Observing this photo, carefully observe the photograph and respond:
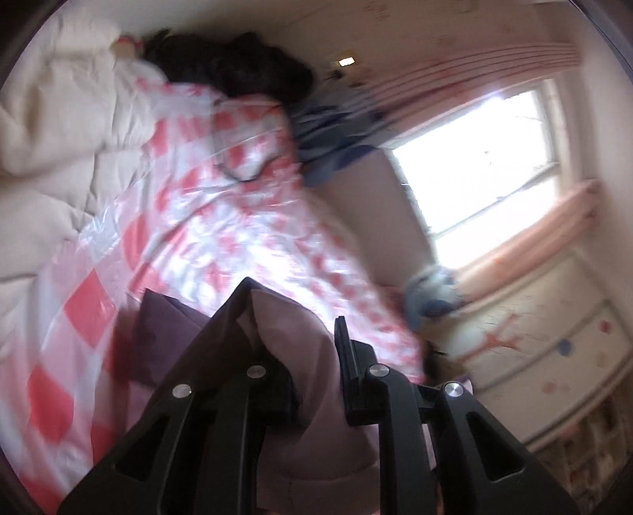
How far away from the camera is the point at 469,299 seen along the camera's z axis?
1428 millimetres

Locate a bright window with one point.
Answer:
(487, 166)

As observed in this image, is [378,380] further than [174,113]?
No

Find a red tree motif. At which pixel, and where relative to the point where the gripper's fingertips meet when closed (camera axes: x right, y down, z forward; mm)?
[492, 341], offset (1337, 547, 1305)

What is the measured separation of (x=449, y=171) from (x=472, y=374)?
1.42 m

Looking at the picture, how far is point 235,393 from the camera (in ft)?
0.22

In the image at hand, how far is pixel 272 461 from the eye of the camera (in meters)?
0.07

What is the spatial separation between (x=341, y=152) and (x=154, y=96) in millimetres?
783

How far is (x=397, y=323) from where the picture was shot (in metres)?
1.26

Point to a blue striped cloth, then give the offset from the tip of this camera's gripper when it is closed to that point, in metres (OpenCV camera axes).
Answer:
(336, 135), offset (0.077, -0.564, 0.755)

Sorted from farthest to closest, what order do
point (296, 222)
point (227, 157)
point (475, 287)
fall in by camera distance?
1. point (475, 287)
2. point (296, 222)
3. point (227, 157)

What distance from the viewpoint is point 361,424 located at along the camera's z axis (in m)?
0.07

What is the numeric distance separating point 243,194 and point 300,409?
56.7 centimetres

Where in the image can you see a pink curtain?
[526, 238]

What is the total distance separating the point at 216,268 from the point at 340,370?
398mm

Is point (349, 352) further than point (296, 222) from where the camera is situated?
No

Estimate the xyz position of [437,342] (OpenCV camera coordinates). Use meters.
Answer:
(0.984, 0.631, 1.751)

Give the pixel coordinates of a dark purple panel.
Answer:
(162,337)

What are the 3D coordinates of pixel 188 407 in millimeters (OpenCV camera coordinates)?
(-40, 43, 57)

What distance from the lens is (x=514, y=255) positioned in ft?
3.97

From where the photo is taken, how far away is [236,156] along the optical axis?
57.1 centimetres

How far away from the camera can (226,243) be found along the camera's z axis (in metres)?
0.49

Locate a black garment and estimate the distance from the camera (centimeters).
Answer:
(237, 71), 43.3 centimeters
